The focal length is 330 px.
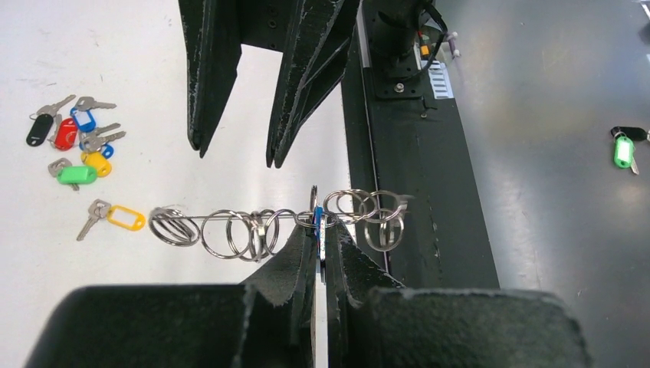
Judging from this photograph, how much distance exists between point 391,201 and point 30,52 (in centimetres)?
56.6

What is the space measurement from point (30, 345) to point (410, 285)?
42.0 centimetres

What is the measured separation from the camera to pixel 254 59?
1.635 ft

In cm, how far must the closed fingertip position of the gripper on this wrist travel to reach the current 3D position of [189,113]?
8.1

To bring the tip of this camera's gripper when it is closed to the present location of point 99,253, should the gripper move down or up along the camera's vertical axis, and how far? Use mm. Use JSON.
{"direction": "down", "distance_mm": 60}

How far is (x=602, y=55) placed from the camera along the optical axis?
0.53 m

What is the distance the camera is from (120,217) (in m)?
0.40

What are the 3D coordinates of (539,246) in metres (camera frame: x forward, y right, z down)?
(0.414, 0.264, 0.075)

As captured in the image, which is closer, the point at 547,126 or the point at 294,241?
the point at 294,241

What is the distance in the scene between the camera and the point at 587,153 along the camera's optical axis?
466mm

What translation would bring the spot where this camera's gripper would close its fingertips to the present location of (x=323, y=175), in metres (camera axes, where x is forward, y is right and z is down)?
(0.286, -0.006, -0.034)

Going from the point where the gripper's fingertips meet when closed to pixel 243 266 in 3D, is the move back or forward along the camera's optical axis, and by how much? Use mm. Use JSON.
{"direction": "forward", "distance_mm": 240}

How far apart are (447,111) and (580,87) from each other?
0.23m

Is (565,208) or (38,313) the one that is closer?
(38,313)

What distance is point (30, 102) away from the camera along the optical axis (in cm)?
45.4

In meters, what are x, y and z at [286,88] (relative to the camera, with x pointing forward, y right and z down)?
(0.147, -0.019, -0.044)

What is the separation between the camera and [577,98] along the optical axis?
50.0 cm

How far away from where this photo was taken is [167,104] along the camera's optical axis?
0.46m

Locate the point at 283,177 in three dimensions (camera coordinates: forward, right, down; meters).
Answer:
(0.432, -0.060, -0.013)

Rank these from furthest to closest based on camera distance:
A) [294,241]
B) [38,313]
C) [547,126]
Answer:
[547,126], [38,313], [294,241]

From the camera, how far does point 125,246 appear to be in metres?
0.39

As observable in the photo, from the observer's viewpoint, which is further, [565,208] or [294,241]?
[565,208]

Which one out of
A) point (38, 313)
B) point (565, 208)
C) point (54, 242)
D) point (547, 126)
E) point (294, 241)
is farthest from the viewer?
point (547, 126)

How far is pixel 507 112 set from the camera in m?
0.48

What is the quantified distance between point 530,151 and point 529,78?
5.10 inches

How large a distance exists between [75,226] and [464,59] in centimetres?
58.8

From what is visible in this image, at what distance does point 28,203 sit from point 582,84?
0.79 metres
